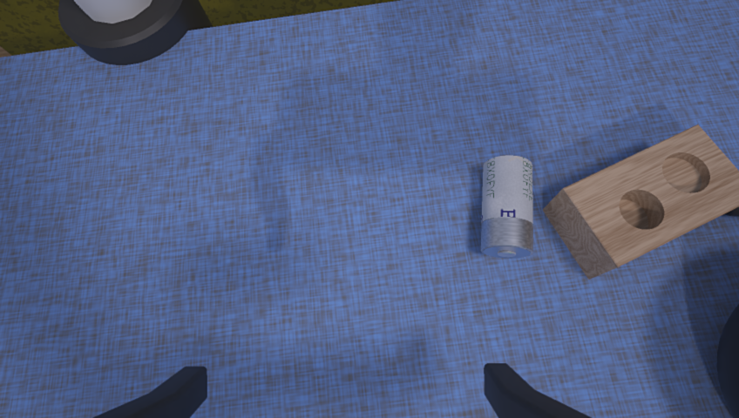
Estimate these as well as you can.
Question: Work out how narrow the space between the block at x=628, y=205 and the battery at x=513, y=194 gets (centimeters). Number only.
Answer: 1.0

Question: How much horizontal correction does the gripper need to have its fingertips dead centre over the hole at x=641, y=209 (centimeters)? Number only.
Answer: 15.7

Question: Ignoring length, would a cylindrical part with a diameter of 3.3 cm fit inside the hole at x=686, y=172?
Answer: No

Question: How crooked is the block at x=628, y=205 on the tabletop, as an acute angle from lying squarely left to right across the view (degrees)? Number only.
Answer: 25

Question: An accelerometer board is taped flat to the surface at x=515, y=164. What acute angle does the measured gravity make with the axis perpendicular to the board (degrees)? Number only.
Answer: 5

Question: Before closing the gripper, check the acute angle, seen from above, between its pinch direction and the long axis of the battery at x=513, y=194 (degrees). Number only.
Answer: 83

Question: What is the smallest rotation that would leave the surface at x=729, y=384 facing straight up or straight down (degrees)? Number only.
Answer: 73

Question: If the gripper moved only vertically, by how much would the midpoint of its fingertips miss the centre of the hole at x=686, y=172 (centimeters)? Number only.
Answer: 18.8

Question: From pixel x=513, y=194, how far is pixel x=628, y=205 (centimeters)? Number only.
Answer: 6.1

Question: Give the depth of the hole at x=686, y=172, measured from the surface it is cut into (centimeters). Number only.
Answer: 0.6

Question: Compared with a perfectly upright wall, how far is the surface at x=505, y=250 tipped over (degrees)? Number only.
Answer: 7

